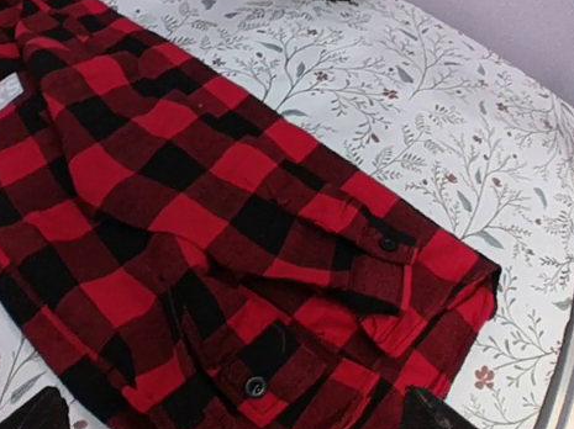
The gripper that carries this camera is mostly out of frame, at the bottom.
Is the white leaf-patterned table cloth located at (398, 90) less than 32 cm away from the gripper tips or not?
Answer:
no
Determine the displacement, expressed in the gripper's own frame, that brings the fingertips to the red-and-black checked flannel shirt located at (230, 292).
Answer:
0.2 cm left / 6.3 cm down / 13.0 cm forward
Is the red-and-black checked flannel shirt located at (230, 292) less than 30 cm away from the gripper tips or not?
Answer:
yes
